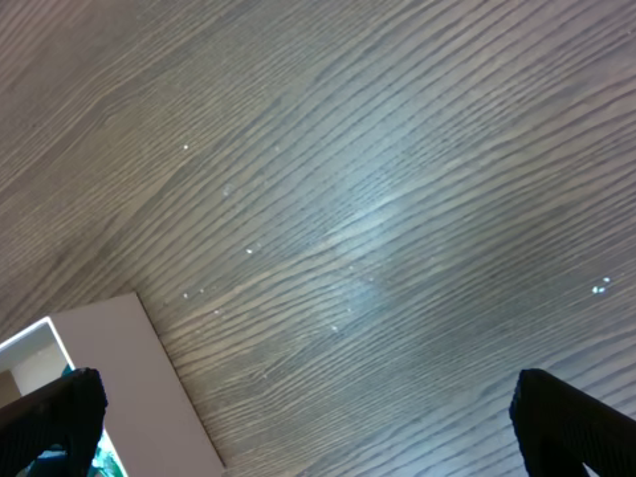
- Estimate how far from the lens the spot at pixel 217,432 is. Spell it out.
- Thirty-nine centimetres
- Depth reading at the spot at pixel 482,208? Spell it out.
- Thirty-three centimetres
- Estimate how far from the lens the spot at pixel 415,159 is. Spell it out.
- Thirty-four centimetres
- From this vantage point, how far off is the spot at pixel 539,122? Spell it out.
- Thirty-two centimetres
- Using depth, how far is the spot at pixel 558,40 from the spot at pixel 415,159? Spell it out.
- Thirteen centimetres
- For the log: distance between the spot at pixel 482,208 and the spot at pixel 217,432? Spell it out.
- Thirty centimetres
